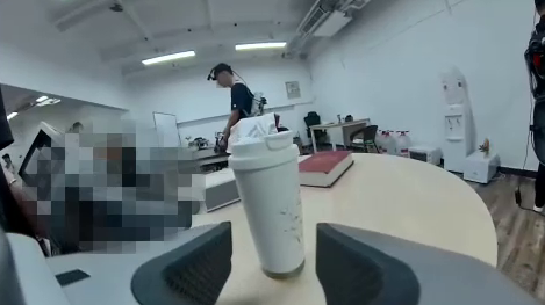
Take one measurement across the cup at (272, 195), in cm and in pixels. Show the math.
Physical span ≈ 7.3 cm
Edges: (239, 198), (300, 194)
Span in the image = √((300 - 239)² + (198 - 194)²) = 61 px
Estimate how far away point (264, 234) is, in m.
0.203
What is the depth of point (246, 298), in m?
0.179
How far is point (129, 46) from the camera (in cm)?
334.2
